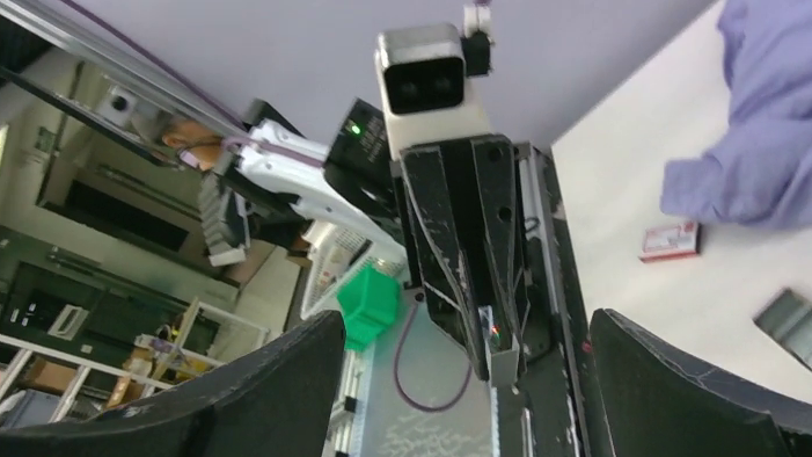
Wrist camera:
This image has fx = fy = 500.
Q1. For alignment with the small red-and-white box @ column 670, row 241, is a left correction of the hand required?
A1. No.

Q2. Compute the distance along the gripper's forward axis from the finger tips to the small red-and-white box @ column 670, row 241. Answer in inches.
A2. 10.8 inches.

